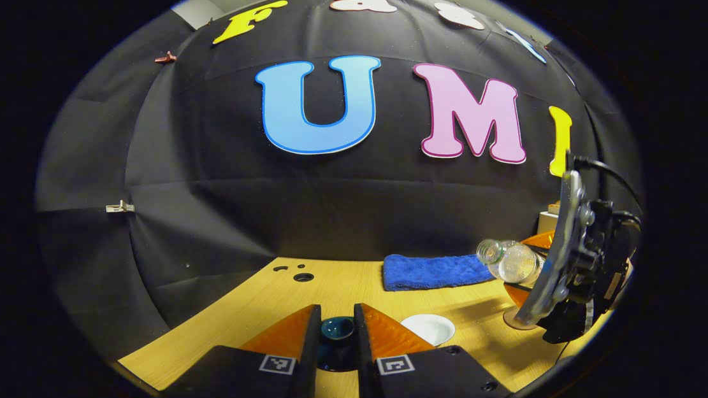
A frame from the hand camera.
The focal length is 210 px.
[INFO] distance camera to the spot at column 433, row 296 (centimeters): 36.6
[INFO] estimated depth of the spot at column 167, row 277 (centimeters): 38.3
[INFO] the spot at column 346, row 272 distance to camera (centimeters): 51.9
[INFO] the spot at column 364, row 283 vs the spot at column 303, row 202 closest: spot at column 364, row 283
